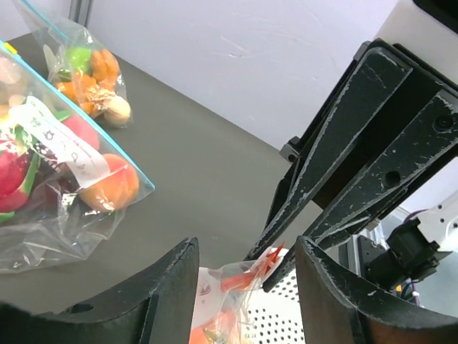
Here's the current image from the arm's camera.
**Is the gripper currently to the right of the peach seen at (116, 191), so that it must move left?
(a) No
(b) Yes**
b

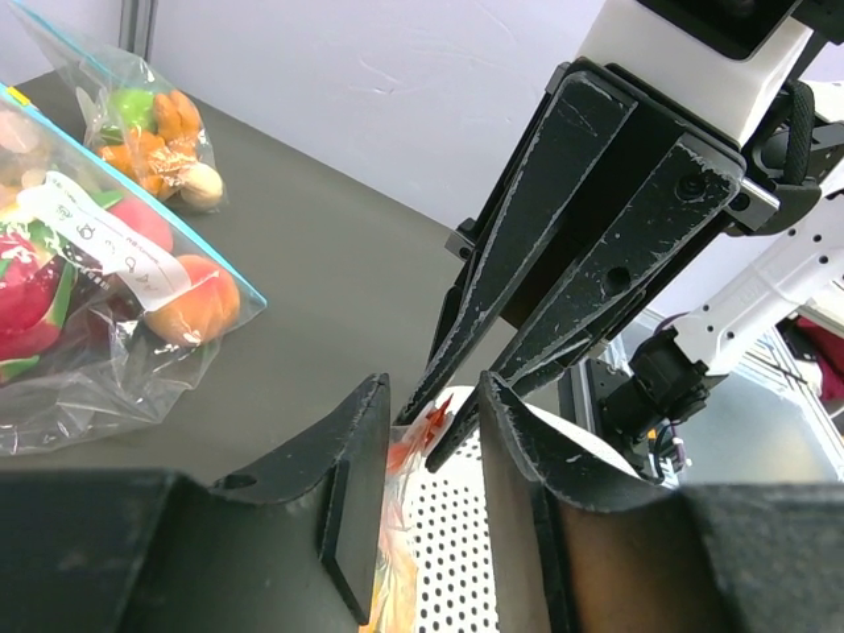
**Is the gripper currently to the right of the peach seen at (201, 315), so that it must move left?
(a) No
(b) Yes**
b

